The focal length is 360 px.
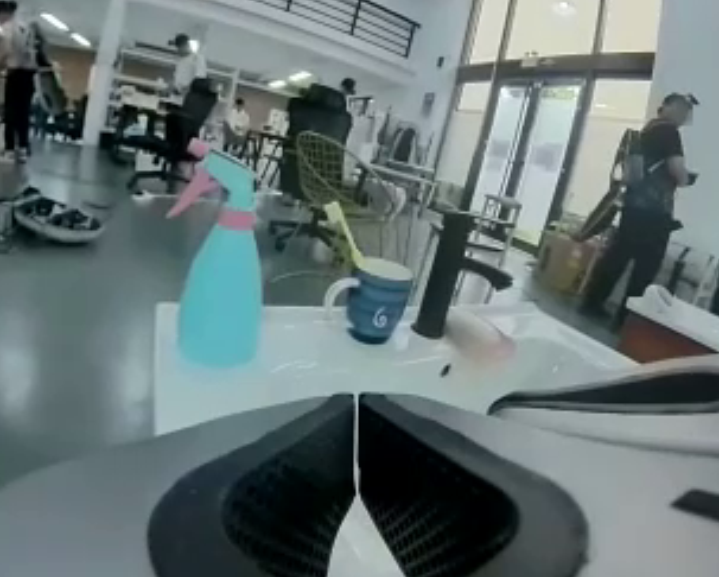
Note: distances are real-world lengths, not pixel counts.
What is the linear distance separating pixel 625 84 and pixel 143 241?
501.0 cm

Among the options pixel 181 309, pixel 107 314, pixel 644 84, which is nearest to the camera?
pixel 181 309

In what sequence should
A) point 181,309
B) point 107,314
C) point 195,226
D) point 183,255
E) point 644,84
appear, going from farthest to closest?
point 644,84
point 195,226
point 183,255
point 107,314
point 181,309

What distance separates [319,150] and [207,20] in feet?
15.107

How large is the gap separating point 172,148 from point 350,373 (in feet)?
10.585

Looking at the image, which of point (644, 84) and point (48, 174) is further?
point (644, 84)

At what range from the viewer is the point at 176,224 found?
2188mm

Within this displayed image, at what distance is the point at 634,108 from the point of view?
3.160 m

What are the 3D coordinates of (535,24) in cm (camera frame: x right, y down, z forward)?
(262.1, -371.5, 400.8)

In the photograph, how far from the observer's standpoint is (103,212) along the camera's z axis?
6.433 ft

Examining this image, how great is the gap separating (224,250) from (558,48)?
5.468 m

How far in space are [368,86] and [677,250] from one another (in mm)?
5500

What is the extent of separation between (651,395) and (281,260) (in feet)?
6.761

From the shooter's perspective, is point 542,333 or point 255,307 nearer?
point 255,307

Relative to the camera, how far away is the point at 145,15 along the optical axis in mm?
3800

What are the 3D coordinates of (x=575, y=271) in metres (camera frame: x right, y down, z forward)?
(1.994, -0.097, 3.053)

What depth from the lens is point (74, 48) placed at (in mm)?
3870

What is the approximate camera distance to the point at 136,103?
10.724ft

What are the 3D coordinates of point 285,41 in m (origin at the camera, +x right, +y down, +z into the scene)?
(-1.187, -3.904, 4.775)

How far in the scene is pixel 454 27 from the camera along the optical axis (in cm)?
500.7

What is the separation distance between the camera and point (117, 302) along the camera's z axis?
120.8 centimetres

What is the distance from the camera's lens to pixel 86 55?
3.997m

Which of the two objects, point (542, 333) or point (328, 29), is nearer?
point (542, 333)
